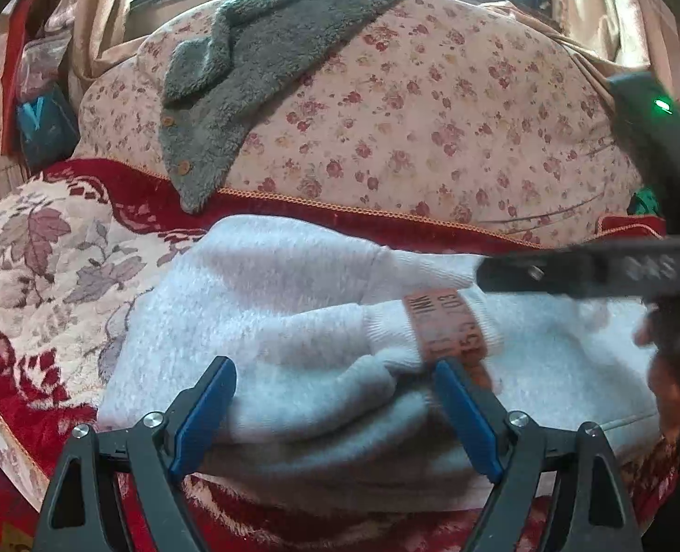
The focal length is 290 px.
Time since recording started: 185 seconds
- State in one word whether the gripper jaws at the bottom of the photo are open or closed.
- Open
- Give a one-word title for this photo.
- Laundry
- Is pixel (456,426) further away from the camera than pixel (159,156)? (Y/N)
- N
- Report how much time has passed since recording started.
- 185 seconds
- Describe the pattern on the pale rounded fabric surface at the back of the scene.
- It has small reddish flowers scattered over a pale pink background.
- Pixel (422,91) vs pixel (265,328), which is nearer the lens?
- pixel (265,328)
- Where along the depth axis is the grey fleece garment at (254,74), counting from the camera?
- ~39.0cm
